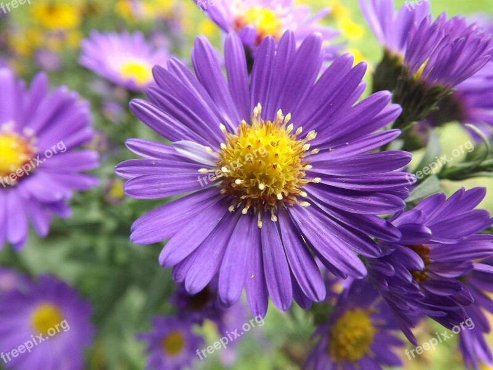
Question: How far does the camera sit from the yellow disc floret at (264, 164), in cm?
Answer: Around 6.6 cm

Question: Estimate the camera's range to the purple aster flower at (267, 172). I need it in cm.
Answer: Around 6.6 cm

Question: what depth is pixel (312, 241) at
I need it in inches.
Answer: Around 2.4 in

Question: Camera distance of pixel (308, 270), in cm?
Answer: Around 5.9 cm

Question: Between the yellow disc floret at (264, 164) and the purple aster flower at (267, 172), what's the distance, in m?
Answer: Around 0.001 m

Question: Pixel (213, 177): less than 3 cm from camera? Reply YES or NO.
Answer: NO

